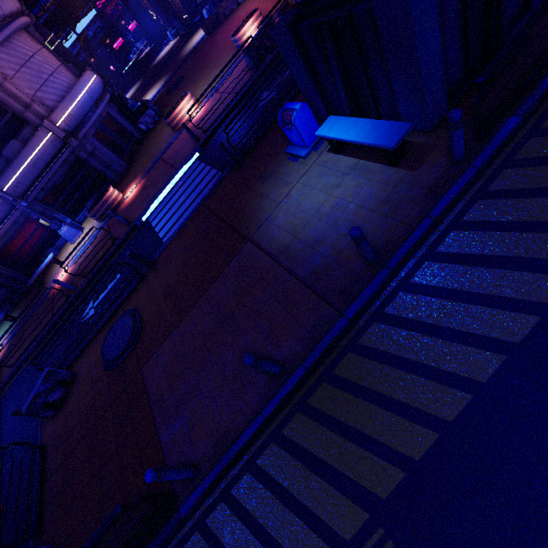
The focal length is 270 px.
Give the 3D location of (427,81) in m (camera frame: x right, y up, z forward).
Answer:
(2.99, 3.74, 5.33)

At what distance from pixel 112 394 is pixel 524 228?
35.1ft

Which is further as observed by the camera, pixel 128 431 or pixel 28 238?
pixel 28 238

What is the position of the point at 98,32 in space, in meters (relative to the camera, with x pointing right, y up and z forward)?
(-29.80, 41.02, 46.62)

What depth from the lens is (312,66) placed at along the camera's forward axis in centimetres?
724

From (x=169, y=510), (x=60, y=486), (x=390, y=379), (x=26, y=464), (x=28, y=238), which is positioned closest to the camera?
(x=390, y=379)

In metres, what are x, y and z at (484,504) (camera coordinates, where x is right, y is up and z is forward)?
(2.59, -2.84, 3.37)

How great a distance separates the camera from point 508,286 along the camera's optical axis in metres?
4.23

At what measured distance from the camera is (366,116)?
285 inches

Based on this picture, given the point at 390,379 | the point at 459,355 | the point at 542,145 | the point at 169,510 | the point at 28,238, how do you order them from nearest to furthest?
the point at 459,355
the point at 390,379
the point at 542,145
the point at 169,510
the point at 28,238

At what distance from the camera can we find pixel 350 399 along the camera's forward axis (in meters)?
4.75

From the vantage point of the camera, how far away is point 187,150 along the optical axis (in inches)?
565

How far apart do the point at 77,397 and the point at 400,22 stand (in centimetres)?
1310

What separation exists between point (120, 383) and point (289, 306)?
6.08 meters

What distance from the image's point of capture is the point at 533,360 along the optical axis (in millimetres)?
3707

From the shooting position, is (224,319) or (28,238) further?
(28,238)

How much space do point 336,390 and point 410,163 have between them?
504 centimetres

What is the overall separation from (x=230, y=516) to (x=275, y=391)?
2278mm

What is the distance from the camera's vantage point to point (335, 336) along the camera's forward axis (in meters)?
5.22

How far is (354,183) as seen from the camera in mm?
6707

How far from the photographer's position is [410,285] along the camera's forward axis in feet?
16.6

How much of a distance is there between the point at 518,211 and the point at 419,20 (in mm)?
3589
